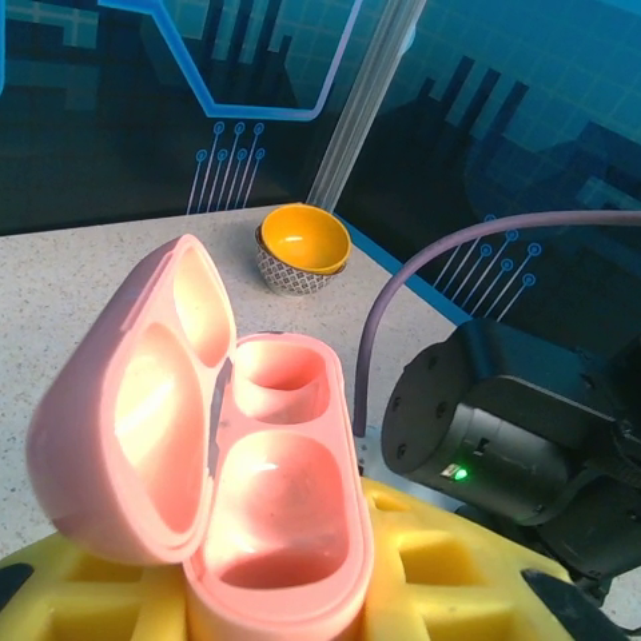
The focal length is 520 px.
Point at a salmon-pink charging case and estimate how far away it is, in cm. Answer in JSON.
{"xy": [188, 444], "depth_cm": 6.7}
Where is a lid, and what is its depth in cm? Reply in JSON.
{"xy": [123, 428], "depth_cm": 5.5}
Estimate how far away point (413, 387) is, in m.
0.218
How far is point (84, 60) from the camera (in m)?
0.523
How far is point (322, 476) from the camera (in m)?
0.072
